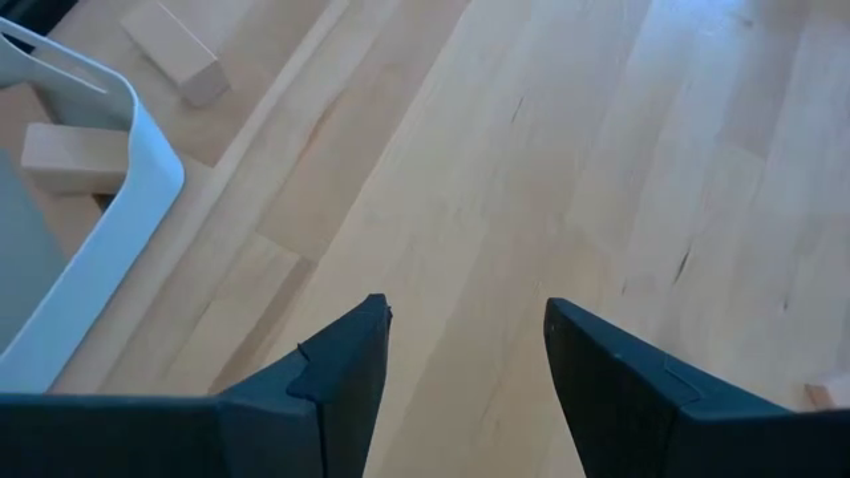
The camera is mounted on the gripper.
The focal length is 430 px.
> Figure out the three-component gripper-frame offset to the plain tan wooden block at pixel (x=183, y=59). Reply in plain English.
Head 16.9 centimetres to the left, 7.4 centimetres up and 20.3 centimetres forward.
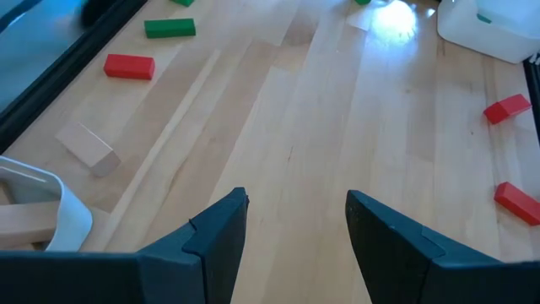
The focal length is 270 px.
> Figure out the three-component gripper-frame offset to the green block at pixel (x=171, y=28). Reply in plain English.
Head 17.1 centimetres to the left, 9.7 centimetres up and 37.5 centimetres forward.
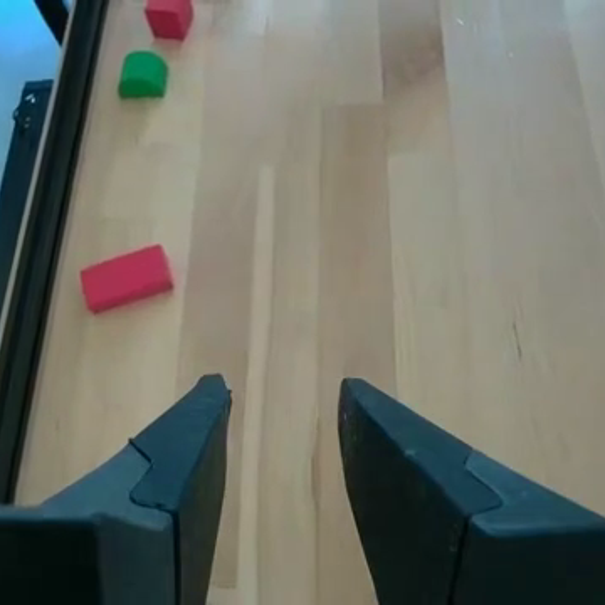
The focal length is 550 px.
> Figure out the three-component gripper-frame offset to the green block at pixel (x=142, y=84). Reply in plain English.
Head 8.8 centimetres to the left, 7.7 centimetres up and 38.0 centimetres forward.
